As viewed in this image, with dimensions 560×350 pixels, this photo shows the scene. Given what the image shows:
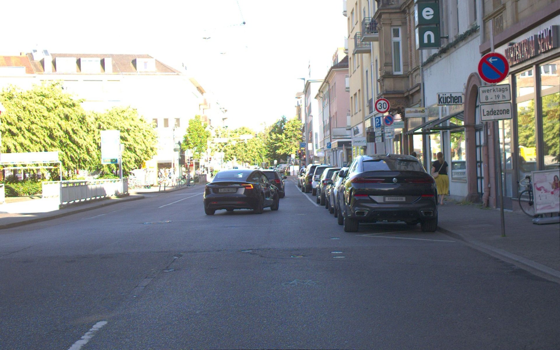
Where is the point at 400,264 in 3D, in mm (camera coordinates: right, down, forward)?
(1805, 1378, 14817)

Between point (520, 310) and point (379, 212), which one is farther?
point (379, 212)

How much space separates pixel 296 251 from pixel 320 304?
6.66m

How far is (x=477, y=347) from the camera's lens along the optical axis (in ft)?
27.6

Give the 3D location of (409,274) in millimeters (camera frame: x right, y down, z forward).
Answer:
(1762, 1380, 13409)

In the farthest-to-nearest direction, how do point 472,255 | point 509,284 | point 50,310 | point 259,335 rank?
point 472,255, point 509,284, point 50,310, point 259,335

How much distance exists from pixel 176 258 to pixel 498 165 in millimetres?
14570

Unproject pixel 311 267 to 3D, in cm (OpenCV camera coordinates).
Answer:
(49, 140, 1477)

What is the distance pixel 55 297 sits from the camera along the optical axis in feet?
39.6

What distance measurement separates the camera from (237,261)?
1577 cm

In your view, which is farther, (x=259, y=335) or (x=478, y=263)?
(x=478, y=263)

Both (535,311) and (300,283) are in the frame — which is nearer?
(535,311)

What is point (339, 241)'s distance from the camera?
778 inches

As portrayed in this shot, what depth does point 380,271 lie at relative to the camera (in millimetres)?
13856

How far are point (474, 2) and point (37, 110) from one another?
42.7 metres

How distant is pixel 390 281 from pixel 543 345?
4.30 metres

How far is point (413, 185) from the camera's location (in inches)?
810

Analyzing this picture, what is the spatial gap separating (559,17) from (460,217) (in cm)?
682

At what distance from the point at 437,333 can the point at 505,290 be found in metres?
2.99

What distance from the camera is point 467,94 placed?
31.9m

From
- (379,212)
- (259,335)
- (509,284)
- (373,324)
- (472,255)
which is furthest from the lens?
(379,212)

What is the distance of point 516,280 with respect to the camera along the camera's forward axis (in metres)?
12.6

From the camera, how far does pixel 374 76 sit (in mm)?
66994
